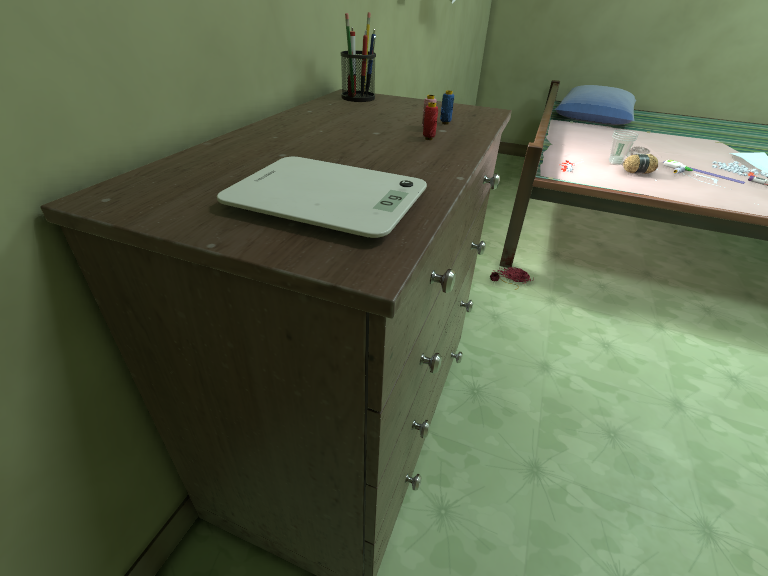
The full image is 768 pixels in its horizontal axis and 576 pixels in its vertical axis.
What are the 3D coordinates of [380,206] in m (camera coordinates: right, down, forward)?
(-0.004, -0.094, 0.477)

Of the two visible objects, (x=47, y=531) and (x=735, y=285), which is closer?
(x=47, y=531)

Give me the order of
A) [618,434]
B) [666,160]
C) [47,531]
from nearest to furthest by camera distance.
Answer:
[47,531]
[618,434]
[666,160]

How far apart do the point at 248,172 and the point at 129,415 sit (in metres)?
0.471

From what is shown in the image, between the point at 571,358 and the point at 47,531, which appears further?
the point at 571,358

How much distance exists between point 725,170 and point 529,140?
1.495m

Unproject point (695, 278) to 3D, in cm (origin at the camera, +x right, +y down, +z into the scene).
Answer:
(142.1, -4.3, 188.0)

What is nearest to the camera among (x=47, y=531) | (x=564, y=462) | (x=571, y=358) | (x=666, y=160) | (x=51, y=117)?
(x=51, y=117)

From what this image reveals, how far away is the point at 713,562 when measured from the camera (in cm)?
93.3

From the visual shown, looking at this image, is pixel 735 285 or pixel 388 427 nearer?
pixel 388 427

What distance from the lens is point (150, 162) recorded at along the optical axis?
62.9 centimetres

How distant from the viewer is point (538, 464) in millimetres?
1111

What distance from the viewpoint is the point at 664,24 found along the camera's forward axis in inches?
97.63

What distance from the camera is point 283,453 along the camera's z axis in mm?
629

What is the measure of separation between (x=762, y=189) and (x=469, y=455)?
5.251ft

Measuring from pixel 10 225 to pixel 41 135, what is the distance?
0.111 m

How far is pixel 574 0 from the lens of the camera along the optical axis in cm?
257.2

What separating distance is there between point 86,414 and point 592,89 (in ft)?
9.322

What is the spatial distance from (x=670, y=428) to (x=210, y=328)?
1.327 m

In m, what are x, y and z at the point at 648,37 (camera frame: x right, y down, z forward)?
(1.629, -1.542, 2.538)

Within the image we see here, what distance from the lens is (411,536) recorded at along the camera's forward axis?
3.129 feet

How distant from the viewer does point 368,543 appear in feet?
2.288

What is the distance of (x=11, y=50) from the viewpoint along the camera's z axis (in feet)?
1.439
